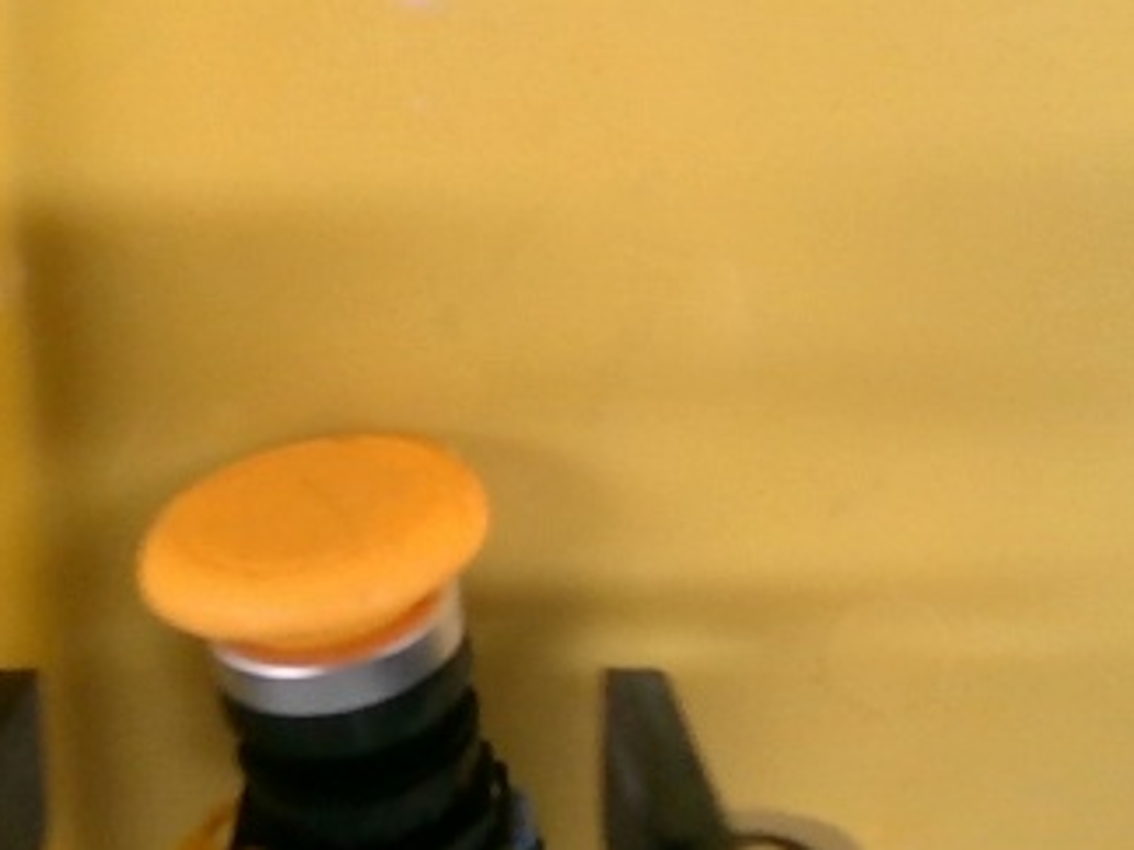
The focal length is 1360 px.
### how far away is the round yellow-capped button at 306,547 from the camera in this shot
Roughly 14.2 cm from the viewpoint.

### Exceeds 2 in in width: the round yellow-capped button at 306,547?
No.

